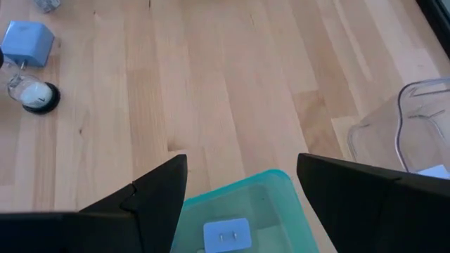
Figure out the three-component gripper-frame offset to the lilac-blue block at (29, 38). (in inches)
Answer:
left by 11.0 inches, up by 2.3 inches and forward by 9.4 inches
